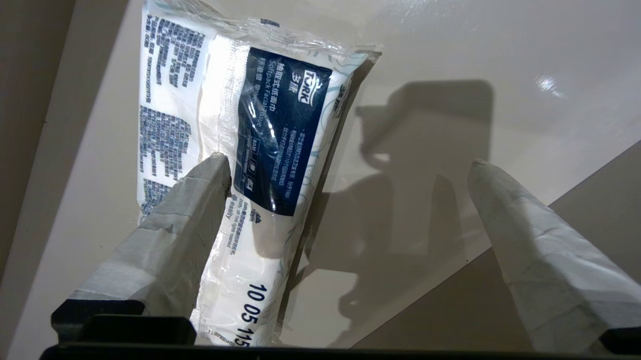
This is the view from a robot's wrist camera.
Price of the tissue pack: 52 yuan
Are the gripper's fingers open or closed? Open, spread apart
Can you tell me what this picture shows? A gripper with two pale, wrapped fingers is positioned over a plastic-wrapped pack of Tork tissues on a light, glossy surface, with a dark shadow beside it.
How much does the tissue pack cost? The tissue pack costs 52 yuan.
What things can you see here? A plastic-wrapped tissue pack, two gripper fingers and a shadow on a pale surface.
Need depth of the spot at (532, 218) from the camera. Estimated at 4.0 inches.
What's the depth of the tissue pack seen at (240, 149) in this frame? The camera is 5.6 inches from the tissue pack seen at (240, 149).
